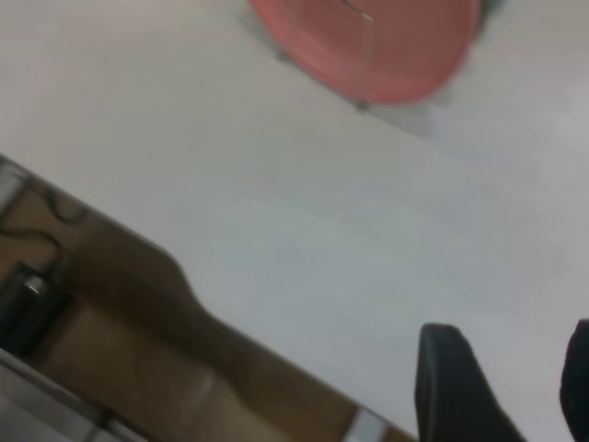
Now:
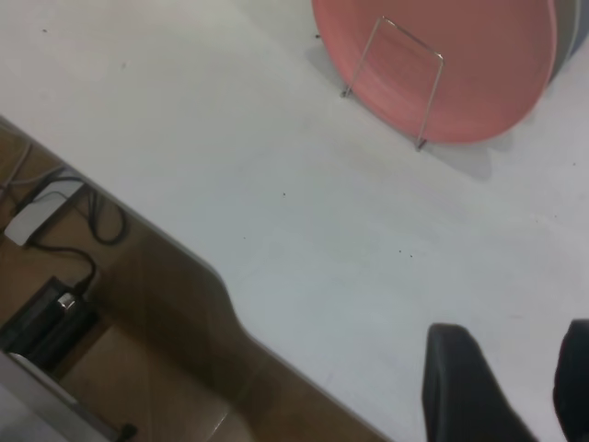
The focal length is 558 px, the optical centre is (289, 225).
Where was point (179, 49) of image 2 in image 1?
[108, 28]
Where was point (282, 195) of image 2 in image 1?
[228, 171]
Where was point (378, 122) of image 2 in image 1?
[318, 87]
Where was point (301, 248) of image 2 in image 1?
[252, 222]
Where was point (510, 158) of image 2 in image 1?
[449, 111]
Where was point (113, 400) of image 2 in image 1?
[96, 376]
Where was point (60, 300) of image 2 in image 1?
[29, 285]
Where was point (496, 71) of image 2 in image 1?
[426, 28]
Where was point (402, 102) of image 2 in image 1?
[340, 64]
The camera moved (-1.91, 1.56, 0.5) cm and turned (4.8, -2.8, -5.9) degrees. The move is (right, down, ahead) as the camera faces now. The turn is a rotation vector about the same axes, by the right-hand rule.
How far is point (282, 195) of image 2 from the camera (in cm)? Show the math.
Same point in image 1: (228, 171)
Lens distortion: small
Without the rotation = (228, 171) rotated by (-4.8, 2.8, 5.9) degrees = (259, 213)
Parallax in x = 259 - 282 = -23 px
Pixels from centre = 259 - 289 = -30 px
Depth = (focal length * move right - pixels from centre * move ahead) / parallax = (558 * (-1.91) - (-30) * 0.5) / (-23) = (-1065.78 - (-15)) / (-23) = -1050.78 / (-23) = 45.7 cm
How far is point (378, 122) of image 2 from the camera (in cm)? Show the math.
Same point in image 1: (318, 87)
Lens distortion: small
Without the rotation = (318, 87) rotated by (-4.8, 2.8, 5.9) degrees = (356, 140)
Parallax in x = 356 - 378 = -22 px
Pixels from centre = 356 - 289 = 67 px
Depth = (focal length * move right - pixels from centre * move ahead) / parallax = (558 * (-1.91) - 67 * 0.5) / (-22) = (-1065.78 - 33.5) / (-22) = -1099.28 / (-22) = 50.0 cm
